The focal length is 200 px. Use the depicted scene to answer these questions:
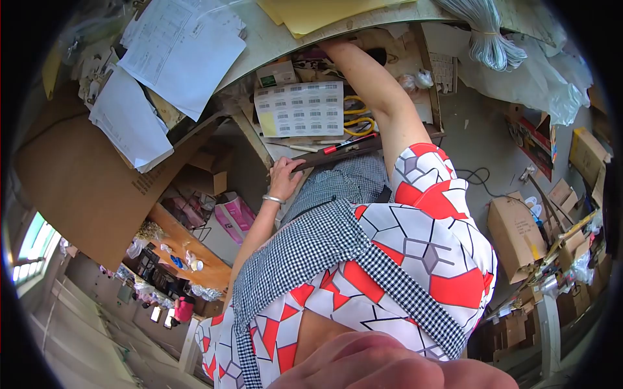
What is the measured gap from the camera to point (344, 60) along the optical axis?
0.264 metres

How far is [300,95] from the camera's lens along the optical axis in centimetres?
40.7

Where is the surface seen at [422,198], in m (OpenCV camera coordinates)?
(0.110, -0.010, 0.179)

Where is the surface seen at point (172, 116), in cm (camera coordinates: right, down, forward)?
(-33.3, -21.9, 35.0)

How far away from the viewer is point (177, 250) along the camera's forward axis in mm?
1261

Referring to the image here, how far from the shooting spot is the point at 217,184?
1.144 m

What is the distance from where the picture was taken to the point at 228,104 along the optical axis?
40.8 cm

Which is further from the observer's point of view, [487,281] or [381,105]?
[381,105]

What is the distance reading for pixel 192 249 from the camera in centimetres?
122.5

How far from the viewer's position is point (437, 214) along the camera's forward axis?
16.2 cm

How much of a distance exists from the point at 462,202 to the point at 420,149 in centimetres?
7.9

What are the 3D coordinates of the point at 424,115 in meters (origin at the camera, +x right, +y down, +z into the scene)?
(0.296, -0.247, 0.434)

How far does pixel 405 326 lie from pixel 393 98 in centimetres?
28.2

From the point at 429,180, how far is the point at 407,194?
0.097 feet

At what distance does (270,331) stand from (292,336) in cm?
2.9

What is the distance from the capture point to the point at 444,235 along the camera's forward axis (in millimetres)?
140

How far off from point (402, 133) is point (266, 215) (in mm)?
344

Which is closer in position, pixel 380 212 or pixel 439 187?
pixel 439 187

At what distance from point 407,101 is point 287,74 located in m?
0.291

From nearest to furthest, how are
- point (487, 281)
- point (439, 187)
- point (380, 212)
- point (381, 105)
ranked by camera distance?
point (487, 281), point (439, 187), point (380, 212), point (381, 105)

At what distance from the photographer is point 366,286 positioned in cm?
16.6

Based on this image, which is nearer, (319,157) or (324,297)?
(324,297)

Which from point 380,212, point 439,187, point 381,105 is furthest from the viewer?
point 381,105
